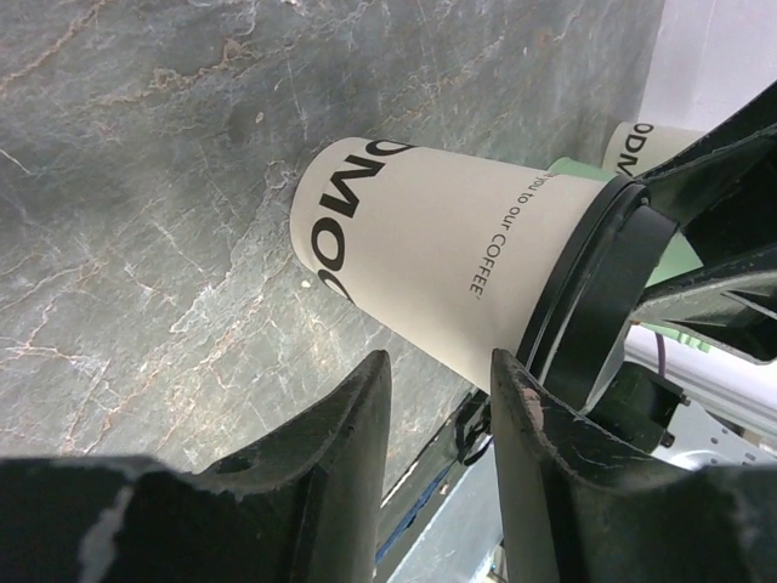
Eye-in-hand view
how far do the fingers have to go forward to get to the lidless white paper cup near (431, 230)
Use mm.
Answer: 45 mm
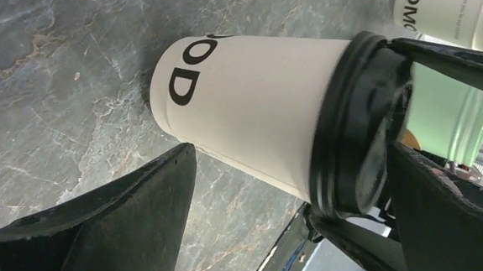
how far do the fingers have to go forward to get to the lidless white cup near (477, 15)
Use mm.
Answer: 269 mm
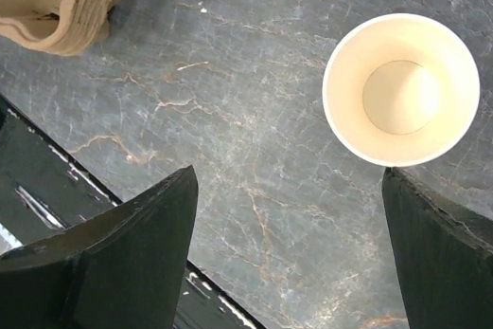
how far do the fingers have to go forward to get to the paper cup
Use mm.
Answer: 165 mm
